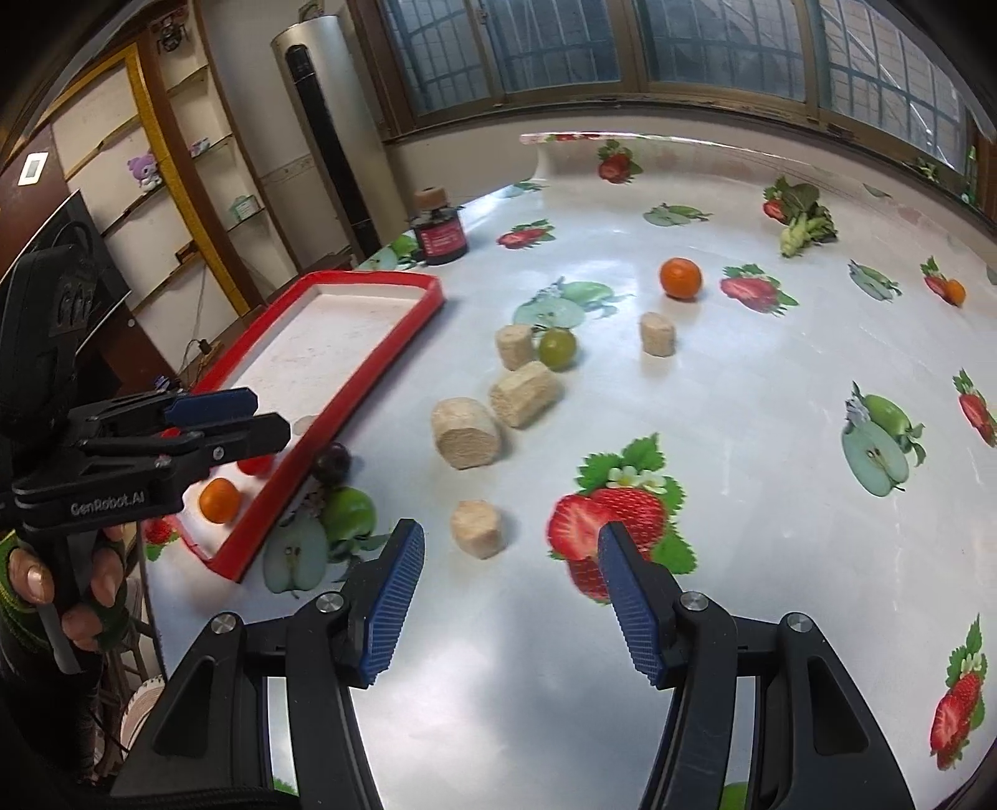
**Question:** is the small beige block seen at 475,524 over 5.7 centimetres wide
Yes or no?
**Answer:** No.

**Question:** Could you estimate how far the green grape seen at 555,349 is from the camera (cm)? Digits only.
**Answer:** 24.6

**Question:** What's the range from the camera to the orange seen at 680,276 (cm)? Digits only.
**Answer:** 26.4

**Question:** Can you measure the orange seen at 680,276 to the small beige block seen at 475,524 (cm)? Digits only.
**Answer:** 23.9

